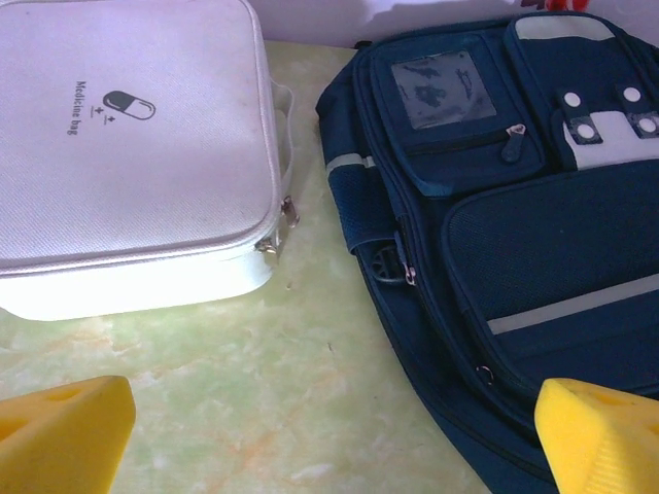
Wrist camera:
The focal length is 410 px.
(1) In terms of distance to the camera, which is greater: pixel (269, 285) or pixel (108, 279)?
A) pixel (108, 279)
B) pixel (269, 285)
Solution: B
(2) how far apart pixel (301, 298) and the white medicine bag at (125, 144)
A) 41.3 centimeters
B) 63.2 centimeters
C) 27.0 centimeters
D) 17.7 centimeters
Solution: D
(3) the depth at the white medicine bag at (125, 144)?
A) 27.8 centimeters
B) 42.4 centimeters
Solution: A
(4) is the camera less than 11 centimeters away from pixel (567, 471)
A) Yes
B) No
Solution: A
